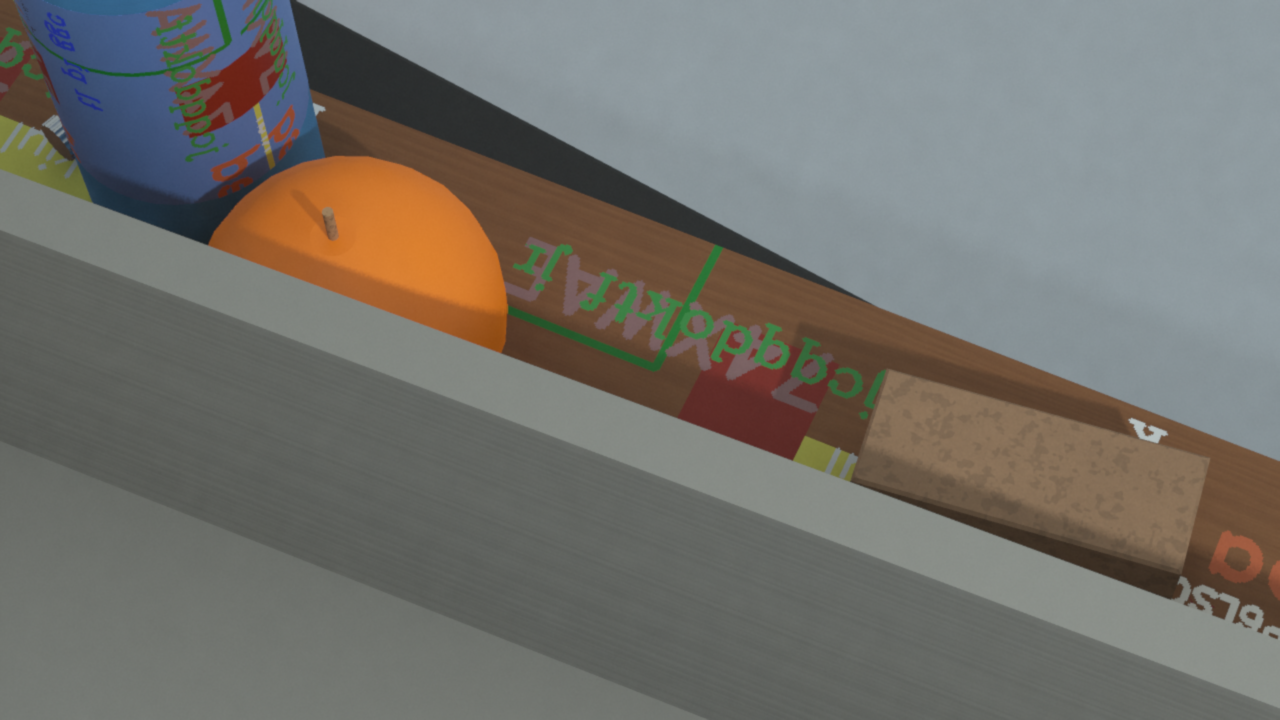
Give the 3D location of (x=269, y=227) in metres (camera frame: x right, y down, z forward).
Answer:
(-0.084, -0.030, 0.576)

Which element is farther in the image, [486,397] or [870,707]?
[870,707]

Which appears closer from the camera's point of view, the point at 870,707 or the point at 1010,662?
the point at 1010,662

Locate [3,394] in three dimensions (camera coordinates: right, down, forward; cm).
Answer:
(-14.8, 0.8, 59.3)

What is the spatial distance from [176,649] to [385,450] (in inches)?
3.92

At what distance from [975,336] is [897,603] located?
1161 mm

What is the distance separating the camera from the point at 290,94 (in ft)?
1.988

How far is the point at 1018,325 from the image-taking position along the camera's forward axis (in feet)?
5.374

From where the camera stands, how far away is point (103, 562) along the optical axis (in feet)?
1.988

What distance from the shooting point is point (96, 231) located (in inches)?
20.18

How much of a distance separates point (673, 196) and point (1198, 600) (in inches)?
43.70

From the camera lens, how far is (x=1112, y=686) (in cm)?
48.0

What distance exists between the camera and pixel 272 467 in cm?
56.2

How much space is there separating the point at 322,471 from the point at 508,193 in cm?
13.0

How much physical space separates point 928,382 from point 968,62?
118.6 centimetres

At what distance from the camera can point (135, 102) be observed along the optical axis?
57.3 cm

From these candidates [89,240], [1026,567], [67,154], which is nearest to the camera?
[1026,567]

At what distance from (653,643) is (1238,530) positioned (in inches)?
5.89

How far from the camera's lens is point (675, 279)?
2.113 feet

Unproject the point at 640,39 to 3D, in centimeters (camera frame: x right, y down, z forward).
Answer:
(0.0, -22.0, 175.4)

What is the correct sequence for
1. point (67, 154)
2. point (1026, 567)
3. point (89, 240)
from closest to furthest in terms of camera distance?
point (1026, 567) < point (89, 240) < point (67, 154)

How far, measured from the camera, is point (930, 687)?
51.5 centimetres
